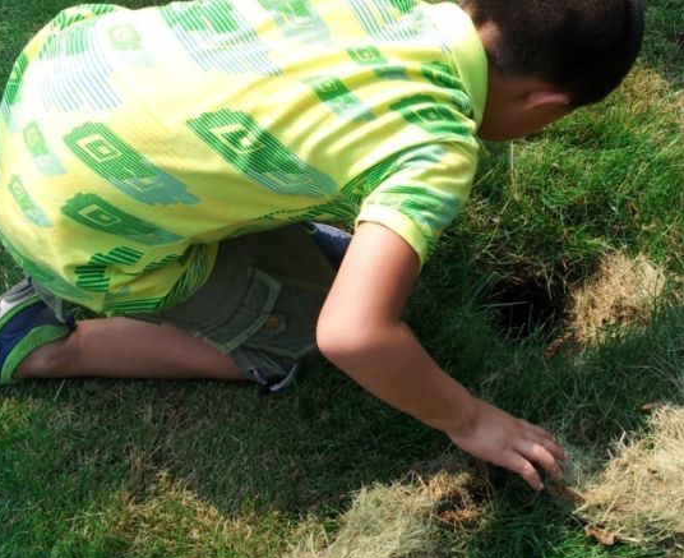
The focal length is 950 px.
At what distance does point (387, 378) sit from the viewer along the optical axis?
1797 millimetres

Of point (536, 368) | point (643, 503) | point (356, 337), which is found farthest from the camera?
point (536, 368)

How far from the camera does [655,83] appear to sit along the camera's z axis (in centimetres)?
302

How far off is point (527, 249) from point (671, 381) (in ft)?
1.94

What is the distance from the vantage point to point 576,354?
2.51 metres

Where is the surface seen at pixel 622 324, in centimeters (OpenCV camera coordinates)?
(75, 13, 251)

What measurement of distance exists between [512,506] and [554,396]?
309 mm

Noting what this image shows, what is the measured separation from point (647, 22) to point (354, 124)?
69.7 inches

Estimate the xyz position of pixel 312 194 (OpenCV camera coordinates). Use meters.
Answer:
(-0.06, -0.17, 1.95)

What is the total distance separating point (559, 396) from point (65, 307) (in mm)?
1238

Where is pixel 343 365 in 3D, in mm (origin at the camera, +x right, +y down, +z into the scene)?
(6, 156, 1767)

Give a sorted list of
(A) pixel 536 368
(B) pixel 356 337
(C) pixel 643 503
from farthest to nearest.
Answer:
1. (A) pixel 536 368
2. (C) pixel 643 503
3. (B) pixel 356 337

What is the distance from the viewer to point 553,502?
218 cm

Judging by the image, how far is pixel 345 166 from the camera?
6.05 ft

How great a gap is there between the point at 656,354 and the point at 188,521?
1.20 metres

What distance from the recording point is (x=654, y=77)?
3.04 metres

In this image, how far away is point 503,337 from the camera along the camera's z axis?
8.55ft

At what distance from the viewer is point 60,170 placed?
203 cm

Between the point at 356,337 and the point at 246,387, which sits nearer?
the point at 356,337

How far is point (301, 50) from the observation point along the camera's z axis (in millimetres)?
1890

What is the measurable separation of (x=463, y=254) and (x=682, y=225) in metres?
0.64

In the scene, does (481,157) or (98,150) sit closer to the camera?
(98,150)

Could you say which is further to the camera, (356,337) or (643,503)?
(643,503)
